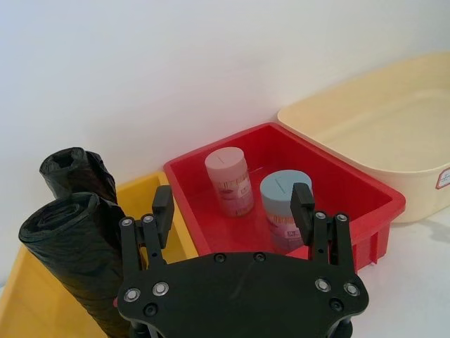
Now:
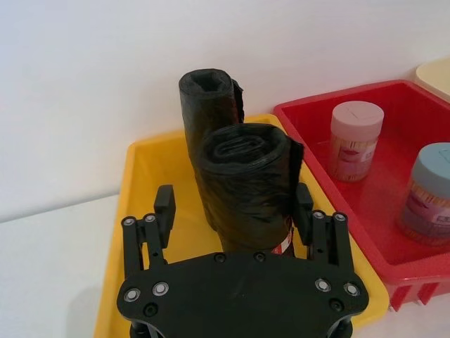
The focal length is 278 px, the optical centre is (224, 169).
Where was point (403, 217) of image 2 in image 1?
[272, 238]
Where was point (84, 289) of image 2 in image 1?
out of view
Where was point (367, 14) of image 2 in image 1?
[220, 79]
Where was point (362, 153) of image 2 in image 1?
[236, 190]
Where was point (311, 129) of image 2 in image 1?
[203, 176]
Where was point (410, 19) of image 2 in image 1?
[258, 77]
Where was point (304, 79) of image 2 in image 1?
[183, 137]
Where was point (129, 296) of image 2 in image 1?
on the gripper
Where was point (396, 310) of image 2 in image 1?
hidden
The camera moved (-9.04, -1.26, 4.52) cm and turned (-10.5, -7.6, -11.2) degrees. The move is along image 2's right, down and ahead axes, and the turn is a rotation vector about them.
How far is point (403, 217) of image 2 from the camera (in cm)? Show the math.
In image 1: (272, 238)
Lens distortion: small
With the camera's turn undone = (272, 238) rotated by (10.5, 7.6, 11.2) degrees = (299, 199)
Shift in x = 299 − 403 = -104 px
Pixels from centre = 299 − 224 = 75 px
Depth = (focal length × move right − pixels from centre × move ahead) ÷ shift = (278 × (-9.04) − 75 × 4.52) ÷ (-104) = (-2513.12 − 339) ÷ (-104) = -2852.12 ÷ (-104) = 27.4 cm
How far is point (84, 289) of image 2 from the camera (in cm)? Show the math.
In image 1: out of view, so can't triangulate
Depth ≈ 28.9 cm
